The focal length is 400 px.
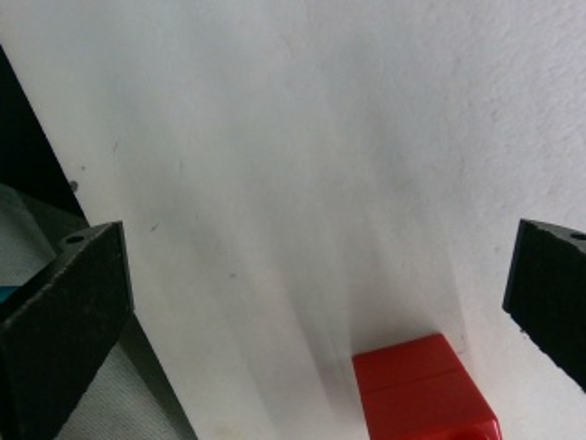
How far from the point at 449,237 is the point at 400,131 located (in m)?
0.037

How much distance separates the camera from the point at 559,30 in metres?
0.111

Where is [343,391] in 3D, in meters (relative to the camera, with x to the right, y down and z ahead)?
(0.018, 0.060, 0.139)

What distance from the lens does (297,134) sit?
115mm

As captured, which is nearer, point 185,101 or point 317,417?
point 185,101

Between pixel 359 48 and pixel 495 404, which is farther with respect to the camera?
pixel 495 404

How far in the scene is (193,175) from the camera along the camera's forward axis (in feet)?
0.384

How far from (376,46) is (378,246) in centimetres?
5.8

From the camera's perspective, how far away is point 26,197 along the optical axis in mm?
233

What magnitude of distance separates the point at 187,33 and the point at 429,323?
0.378ft

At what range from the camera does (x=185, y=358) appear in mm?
134

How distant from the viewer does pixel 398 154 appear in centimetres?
11.8

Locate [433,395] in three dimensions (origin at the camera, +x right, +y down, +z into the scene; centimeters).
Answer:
(3.8, 4.7, 10.9)

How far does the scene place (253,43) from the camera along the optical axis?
10.8 cm

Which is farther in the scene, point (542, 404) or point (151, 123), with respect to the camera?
point (542, 404)

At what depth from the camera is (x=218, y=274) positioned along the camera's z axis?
12.6cm

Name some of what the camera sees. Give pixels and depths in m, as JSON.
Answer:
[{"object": "small red block", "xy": [422, 389], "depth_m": 0.112}]
